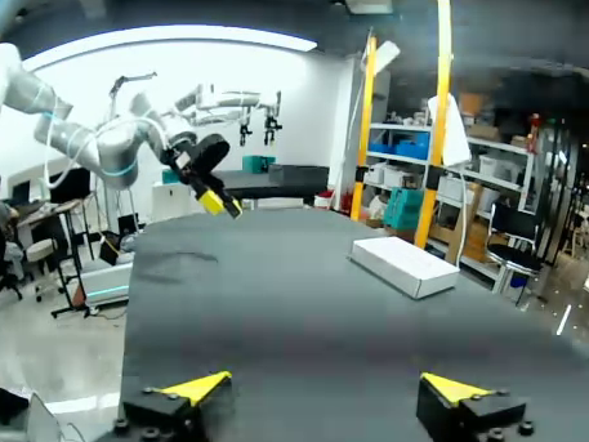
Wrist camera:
<question>Would you say the point at [503, 208] or the point at [302, 105] is farther from the camera? Reply in plain English.</question>
<answer>As for the point at [503, 208] and the point at [302, 105], the farther away is the point at [302, 105].</answer>
<question>How far from the camera would you say the point at [224, 59] is in meters? Reply in plain English.</question>
<answer>The camera depth at the point at [224, 59] is 2.93 m.</answer>
<question>How far into the scene is the point at [494, 266], counting from the camera in meters? Reply in plain English.</question>
<answer>The distance between the lens and the point at [494, 266] is 2.21 m.</answer>
<question>So how far is the point at [294, 288] from the point at [494, 266] in meters? Reply in plain English.</question>
<answer>Going straight from the point at [294, 288] to the point at [494, 266] covers 2.71 m.</answer>
<question>Is the point at [226, 407] more remote from the camera than the point at [400, 349]?</question>
<answer>No</answer>
<question>How far is the point at [294, 288] from where the picture was taken in meters? Reply in plain English.</question>
<answer>The image puts the point at [294, 288] at a depth of 0.46 m.</answer>
<question>What's the straight distance from the point at [302, 105] over to the point at [400, 349] in meters? Reply in plain English.</question>
<answer>The segment joining the point at [302, 105] and the point at [400, 349] has a length of 3.69 m.</answer>
